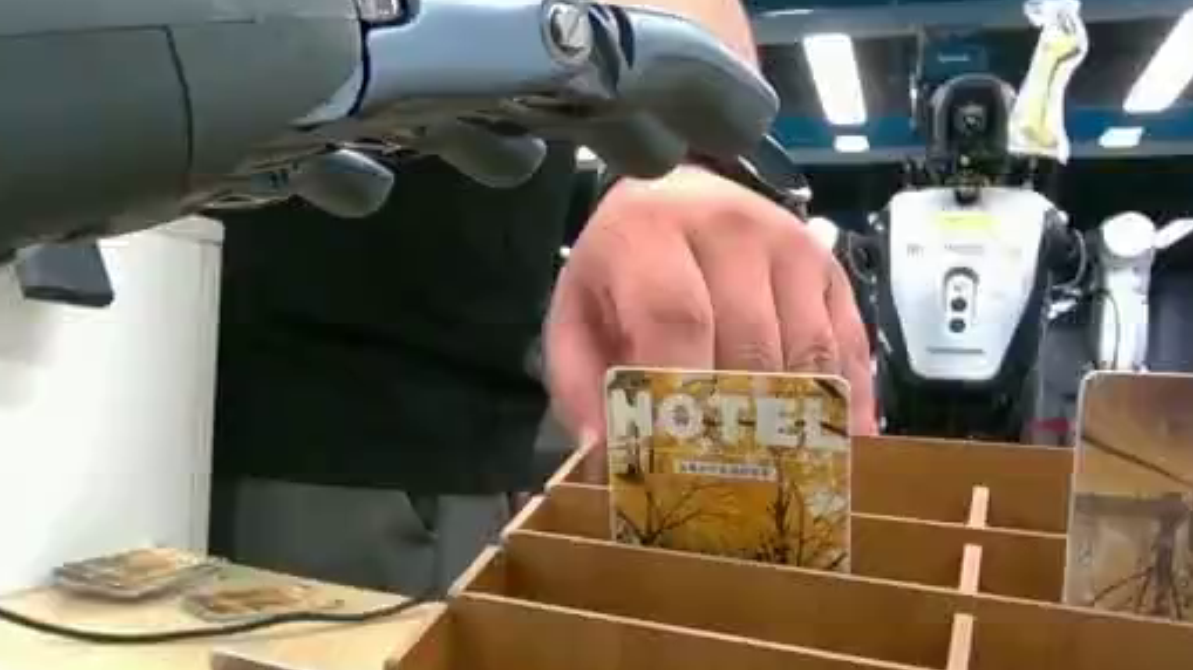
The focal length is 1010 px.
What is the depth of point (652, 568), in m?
0.222
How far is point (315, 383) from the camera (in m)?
0.790
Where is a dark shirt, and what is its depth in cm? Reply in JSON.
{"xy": [380, 310], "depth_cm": 76.9}
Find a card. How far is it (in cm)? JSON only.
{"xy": [725, 439], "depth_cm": 22.5}
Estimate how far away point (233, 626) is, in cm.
57.1
